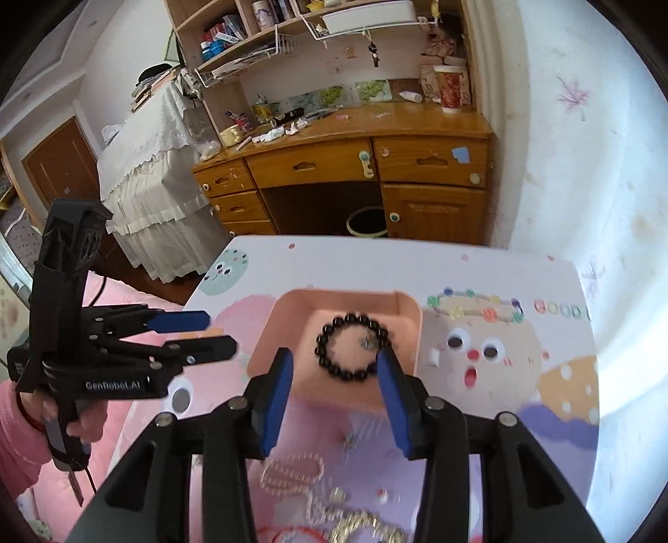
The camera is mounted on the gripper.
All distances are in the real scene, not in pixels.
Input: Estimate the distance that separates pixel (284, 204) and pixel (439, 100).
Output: ~0.806 metres
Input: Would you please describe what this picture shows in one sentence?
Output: Black gripper jaws with blue tips reach over a cartoon-patterned table holding a tray with a beaded bracelet and some loose jewellery, while another handheld gripper is held at the left and a desk with drawers stands behind.
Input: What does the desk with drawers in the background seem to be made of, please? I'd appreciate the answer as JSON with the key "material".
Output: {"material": "wood"}
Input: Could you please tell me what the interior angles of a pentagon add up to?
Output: 540 degrees
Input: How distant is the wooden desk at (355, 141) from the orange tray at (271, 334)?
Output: ~0.619 metres
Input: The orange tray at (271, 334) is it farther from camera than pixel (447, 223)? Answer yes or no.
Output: No
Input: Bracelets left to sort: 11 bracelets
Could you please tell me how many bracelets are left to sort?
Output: 11 bracelets
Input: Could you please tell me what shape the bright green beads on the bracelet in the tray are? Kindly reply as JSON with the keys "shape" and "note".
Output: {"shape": "round", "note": "The beads on the bracelet in the tray are black, not bright green."}
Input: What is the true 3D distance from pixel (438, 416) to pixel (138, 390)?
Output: ~0.141 metres
